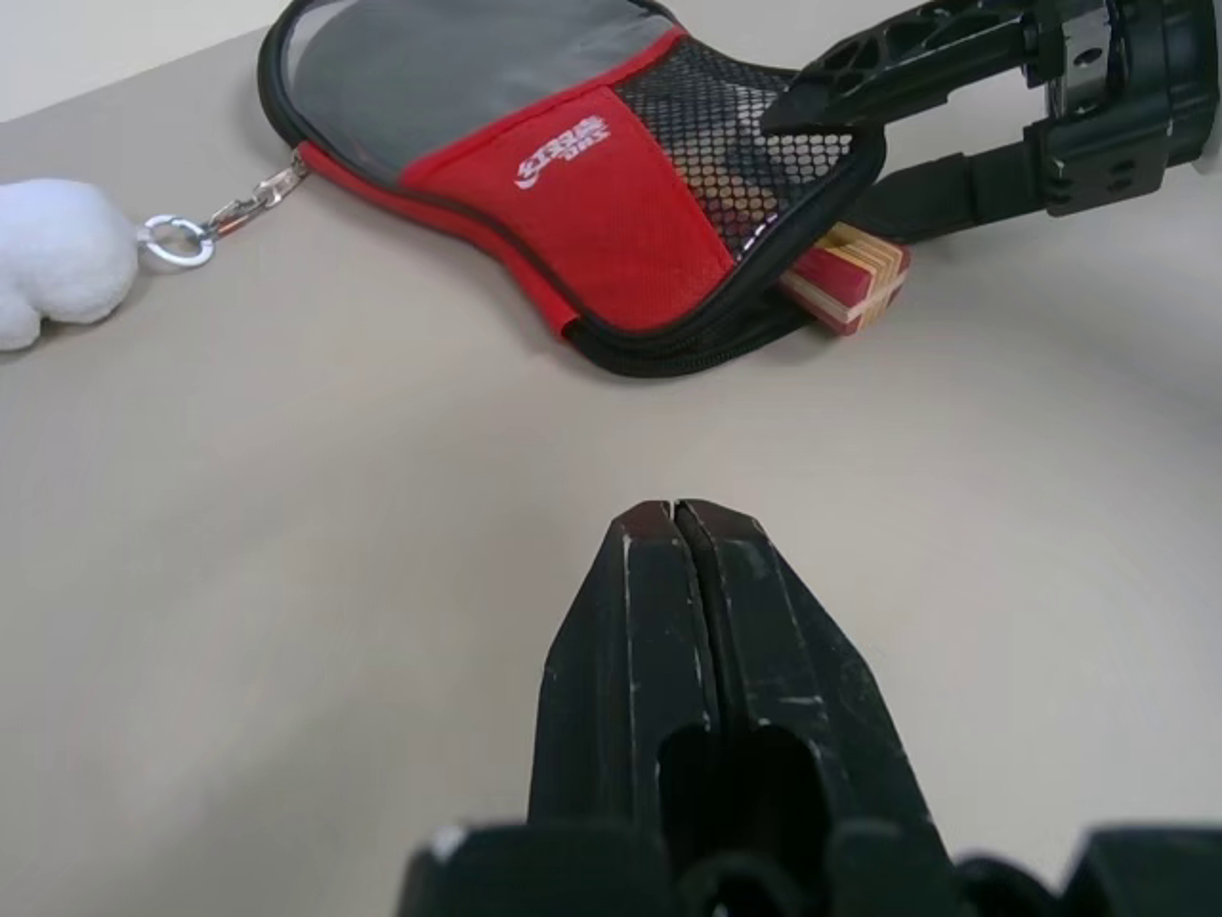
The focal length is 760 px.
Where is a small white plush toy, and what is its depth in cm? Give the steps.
Position in the image: (69, 256)
Opposite edges: (69, 182), (69, 321)
Size in the image = 321 - 182 = 139 px
Real size ~ 4.0 cm
Distance = focal length * real size / size in the image = 760 * 4.0 / 139 = 21.9 cm
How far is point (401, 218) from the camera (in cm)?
27.2
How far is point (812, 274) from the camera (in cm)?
22.1
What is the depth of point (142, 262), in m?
0.254
